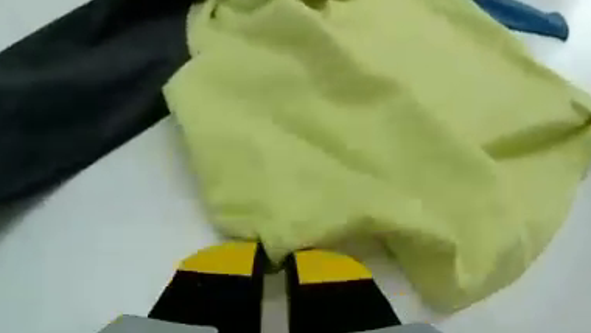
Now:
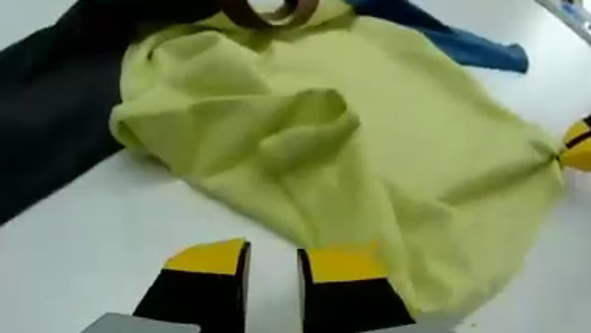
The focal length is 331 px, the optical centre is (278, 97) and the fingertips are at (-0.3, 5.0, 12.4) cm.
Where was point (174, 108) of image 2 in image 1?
[238, 62]
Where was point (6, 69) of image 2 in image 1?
[71, 31]
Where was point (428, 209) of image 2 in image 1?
[472, 163]
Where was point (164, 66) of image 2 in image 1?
[226, 23]
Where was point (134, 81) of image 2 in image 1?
[200, 38]
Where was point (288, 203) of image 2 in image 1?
[338, 158]
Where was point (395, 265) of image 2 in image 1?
[436, 227]
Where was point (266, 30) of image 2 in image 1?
out of view
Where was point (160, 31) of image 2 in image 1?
out of view
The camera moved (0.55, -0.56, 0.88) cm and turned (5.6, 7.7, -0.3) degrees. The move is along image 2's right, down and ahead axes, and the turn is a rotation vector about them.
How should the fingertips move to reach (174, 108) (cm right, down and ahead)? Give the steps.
Match in image 1: (238, 62)
Lens distortion: too large to triangulate
Depth by eye ~ 15.8 cm
Right of the camera = (x - centre x) * depth / focal length = (174 - 278) * 15.8 / 331 = -5.0 cm
Down from the camera = (y - centre y) * depth / focal length = (108 - 97) * 15.8 / 331 = 0.5 cm
From the fingertips = (right, down, depth) - fingertips = (-5.0, 0.5, 15.8) - (-0.3, 5.0, 12.4) = (-4.7, -4.5, 3.4) cm
Is that point where the fingertips would close? no
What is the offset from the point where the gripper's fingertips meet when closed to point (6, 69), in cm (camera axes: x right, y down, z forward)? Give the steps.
Match in image 1: (71, 31)
Lens distortion: too large to triangulate
Depth by eye ~ 16.4 cm
Right of the camera ~ -18.1 cm
Down from the camera ~ -1.9 cm
From the fingertips = (right, down, depth) - fingertips = (-18.1, -1.9, 16.4) - (-0.3, 5.0, 12.4) = (-17.8, -6.9, 4.0) cm
Is that point where the fingertips would close? no
